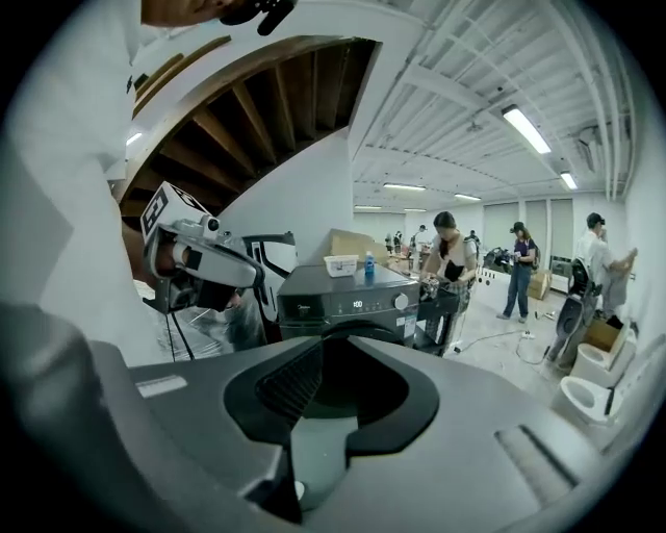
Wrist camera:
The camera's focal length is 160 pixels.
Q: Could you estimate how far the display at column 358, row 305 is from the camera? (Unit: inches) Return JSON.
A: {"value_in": 23.1}
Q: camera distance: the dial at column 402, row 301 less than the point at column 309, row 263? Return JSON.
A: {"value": true}
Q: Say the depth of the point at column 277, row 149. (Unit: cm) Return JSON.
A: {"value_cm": 159.0}
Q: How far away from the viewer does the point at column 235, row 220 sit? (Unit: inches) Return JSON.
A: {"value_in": 69.8}
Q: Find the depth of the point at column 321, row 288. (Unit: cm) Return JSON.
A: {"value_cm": 61.7}
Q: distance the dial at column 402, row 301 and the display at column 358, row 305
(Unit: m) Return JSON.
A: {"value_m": 0.181}
